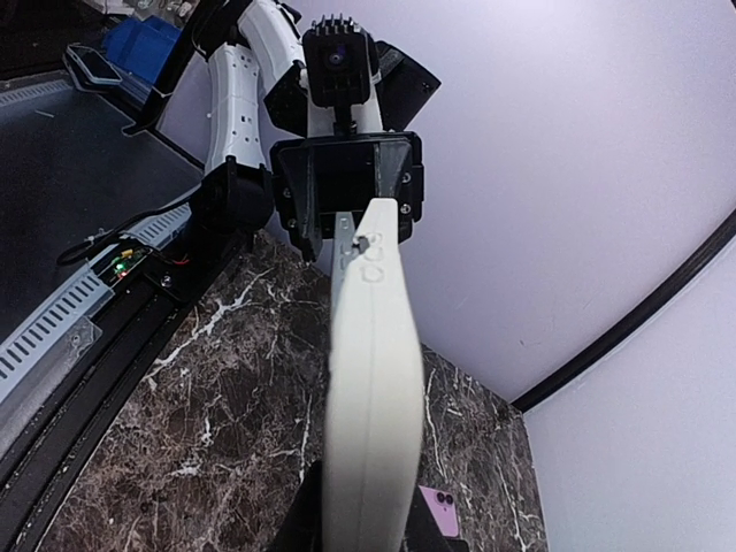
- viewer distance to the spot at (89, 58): 57.2 centimetres.
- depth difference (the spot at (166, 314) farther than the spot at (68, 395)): 13.6 centimetres.
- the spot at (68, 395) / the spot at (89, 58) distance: 67.4 centimetres.
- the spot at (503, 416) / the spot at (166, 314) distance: 67.1 centimetres.
